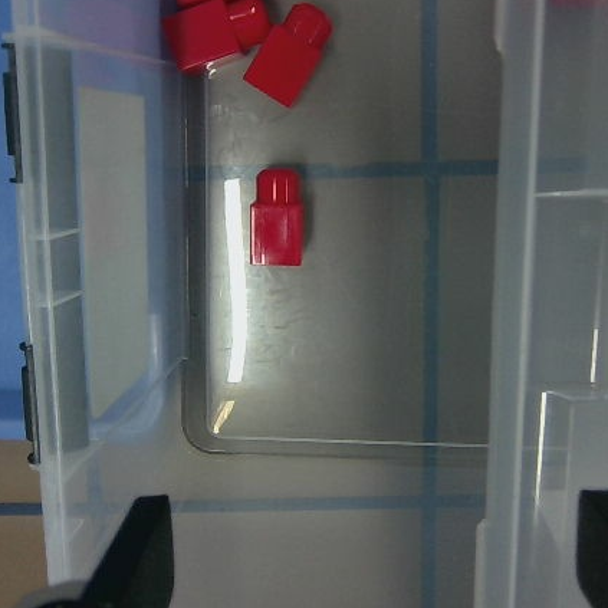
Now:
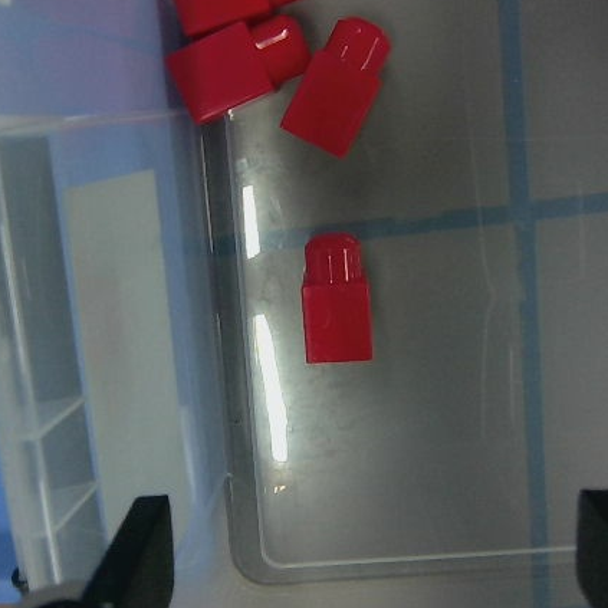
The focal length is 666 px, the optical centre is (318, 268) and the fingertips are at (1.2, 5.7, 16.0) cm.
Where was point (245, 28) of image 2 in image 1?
[222, 3]
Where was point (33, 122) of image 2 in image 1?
[65, 38]
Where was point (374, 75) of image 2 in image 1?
[318, 49]
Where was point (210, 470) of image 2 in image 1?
[169, 350]
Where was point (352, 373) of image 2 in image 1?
[288, 283]
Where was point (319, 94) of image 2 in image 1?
[275, 58]
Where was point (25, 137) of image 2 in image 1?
[58, 47]
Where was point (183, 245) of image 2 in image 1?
[163, 165]
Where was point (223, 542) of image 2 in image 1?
[176, 413]
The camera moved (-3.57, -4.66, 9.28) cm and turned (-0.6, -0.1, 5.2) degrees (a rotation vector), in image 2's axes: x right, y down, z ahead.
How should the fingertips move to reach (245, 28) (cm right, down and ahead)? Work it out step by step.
Same point in image 1: (222, 3)
Lens distortion: small
Corrected for the turn = (222, 3) rotated by (0.6, 0.1, -5.2) degrees = (199, 5)
Disparity in x = 199 - 245 = -46 px
Pixels from centre = 199 - 318 = -119 px
Depth = (focal length · move right - pixels from centre · move ahead) / disparity = (666 · (-3.57) - (-119) · 9.28) / (-46) = (-2377.62 - (-1104.32)) / (-46) = -1273.3 / (-46) = 27.7 cm
Right of the camera = (x - centre x) · depth / focal length = (245 - 318) · 27.7 / 666 = -3.0 cm
Down from the camera = (y - centre y) · depth / focal length = (28 - 268) · 27.7 / 666 = -10.0 cm
Offset = (right, down, depth) - fingertips = (-3.0, -10.0, 27.7) - (1.2, 5.7, 16.0) = (-4.2, -15.7, 11.7) cm
Between the fingers? no
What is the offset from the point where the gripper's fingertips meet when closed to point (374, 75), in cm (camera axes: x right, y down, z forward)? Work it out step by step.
Same point in image 1: (318, 49)
Lens distortion: small
Corrected for the turn = (318, 49) rotated by (0.6, 0.1, -5.2) degrees = (299, 42)
Disparity in x = 299 - 374 = -75 px
Pixels from centre = 299 - 318 = -19 px
Depth = (focal length · move right - pixels from centre · move ahead) / disparity = (666 · (-3.57) - (-19) · 9.28) / (-75) = (-2377.62 - (-176.32)) / (-75) = -2201.3 / (-75) = 29.4 cm
Right of the camera = (x - centre x) · depth / focal length = (374 - 318) · 29.4 / 666 = 2.5 cm
Down from the camera = (y - centre y) · depth / focal length = (75 - 268) · 29.4 / 666 = -8.5 cm
Offset = (right, down, depth) - fingertips = (2.5, -8.5, 29.4) - (1.2, 5.7, 16.0) = (1.3, -14.2, 13.4) cm
Between the fingers? no
